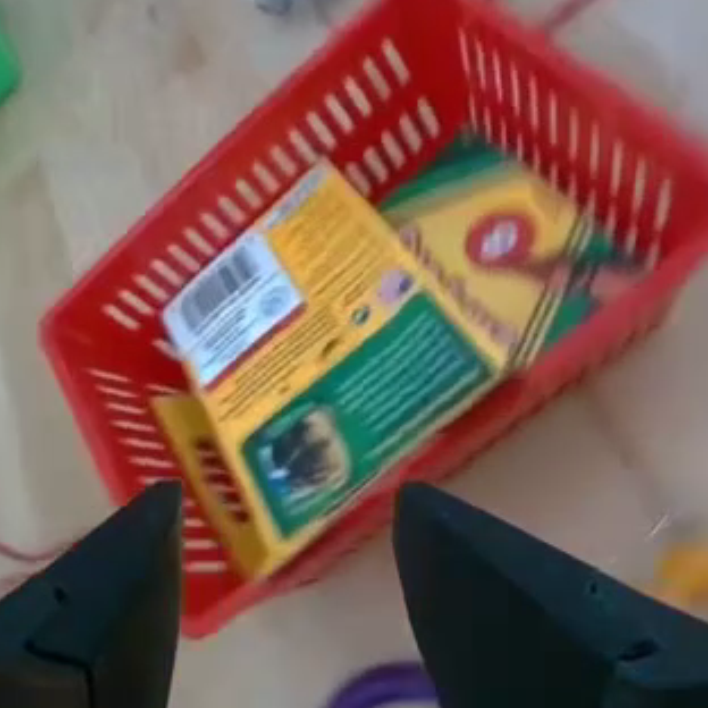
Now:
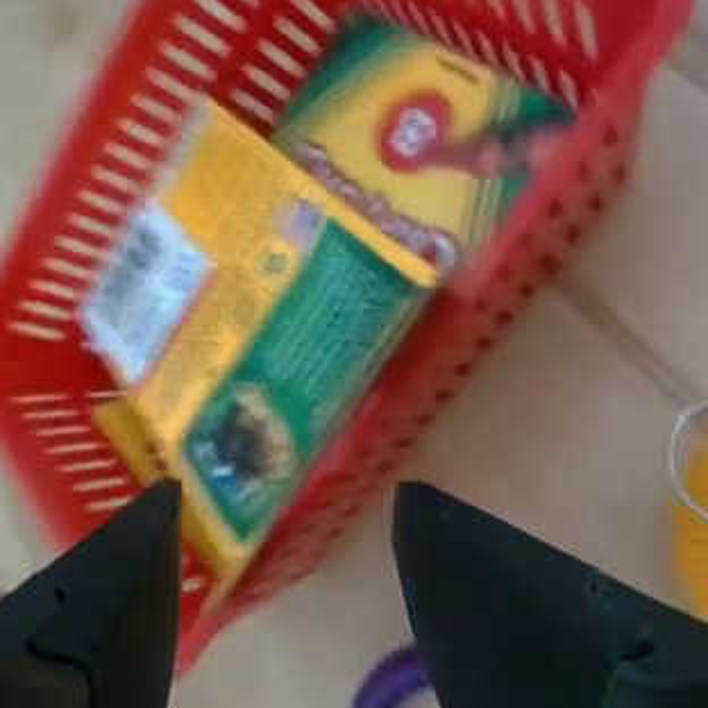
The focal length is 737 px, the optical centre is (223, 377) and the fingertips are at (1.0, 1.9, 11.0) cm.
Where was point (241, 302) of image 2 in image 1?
[323, 338]
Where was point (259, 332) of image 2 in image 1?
[336, 367]
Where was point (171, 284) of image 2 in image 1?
[259, 308]
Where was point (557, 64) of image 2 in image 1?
[630, 222]
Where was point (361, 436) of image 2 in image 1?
[406, 472]
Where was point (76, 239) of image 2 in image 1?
[181, 248]
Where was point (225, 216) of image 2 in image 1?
[320, 263]
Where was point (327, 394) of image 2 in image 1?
[387, 431]
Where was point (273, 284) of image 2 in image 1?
[355, 330]
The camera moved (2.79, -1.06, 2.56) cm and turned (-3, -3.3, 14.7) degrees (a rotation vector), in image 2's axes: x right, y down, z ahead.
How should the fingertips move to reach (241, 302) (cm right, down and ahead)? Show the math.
Match in image 1: (323, 338)
Lens distortion: small
Corrected for the turn = (323, 338) rotated by (3, 3.3, -14.7) degrees = (348, 269)
Parallax in x = 348 − 241 = 107 px
Pixels from centre = 348 − 223 = 125 px
Depth = (focal length × move right − pixels from centre × move ahead) ÷ parallax = (737 × 2.79 − 125 × 2.56) ÷ 107 = (2056.23 − 320) ÷ 107 = 1736.23 ÷ 107 = 16.2 cm
Right of the camera = (x − centre x) × depth ÷ focal length = (241 − 223) × 16.2 ÷ 737 = 0.4 cm
Down from the camera = (y − centre y) × depth ÷ focal length = (302 − 377) × 16.2 ÷ 737 = -1.6 cm
Offset = (right, down, depth) − fingertips = (0.4, -1.6, 16.2) − (1.0, 1.9, 11.0) = (-0.6, -3.5, 5.2) cm
Would the fingertips close on that exact spot? no
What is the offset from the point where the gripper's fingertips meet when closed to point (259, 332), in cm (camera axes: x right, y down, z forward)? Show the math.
Match in image 1: (336, 367)
Lens distortion: small
Corrected for the turn = (336, 367) rotated by (3, 3.3, -14.7) degrees = (369, 294)
Parallax in x = 369 − 259 = 110 px
Pixels from centre = 369 − 223 = 146 px
Depth = (focal length × move right − pixels from centre × move ahead) ÷ parallax = (737 × 2.79 − 146 × 2.56) ÷ 110 = (2056.23 − 373.76) ÷ 110 = 1682.47 ÷ 110 = 15.3 cm
Right of the camera = (x − centre x) × depth ÷ focal length = (259 − 223) × 15.3 ÷ 737 = 0.7 cm
Down from the camera = (y − centre y) × depth ÷ focal length = (332 − 377) × 15.3 ÷ 737 = -0.9 cm
Offset = (right, down, depth) − fingertips = (0.7, -0.9, 15.3) − (1.0, 1.9, 11.0) = (-0.3, -2.8, 4.3) cm
Would the fingertips close on that exact spot? no
